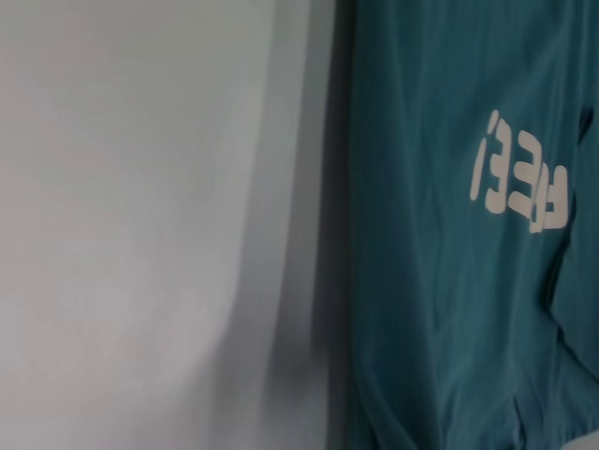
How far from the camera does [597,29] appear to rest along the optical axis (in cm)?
46.1

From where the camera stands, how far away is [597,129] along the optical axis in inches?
19.04

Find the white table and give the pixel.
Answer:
(140, 226)
